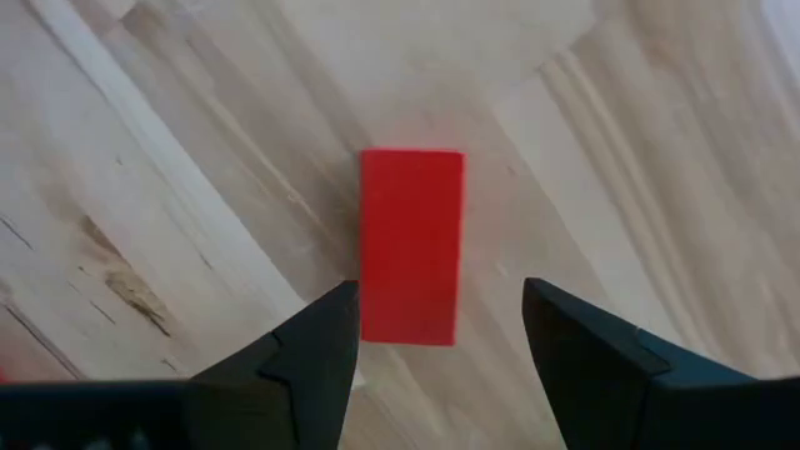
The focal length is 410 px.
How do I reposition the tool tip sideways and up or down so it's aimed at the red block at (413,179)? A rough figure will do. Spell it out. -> Left by nine millimetres / up by twenty-seven millimetres.
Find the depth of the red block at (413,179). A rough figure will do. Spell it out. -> One hundred nineteen millimetres.
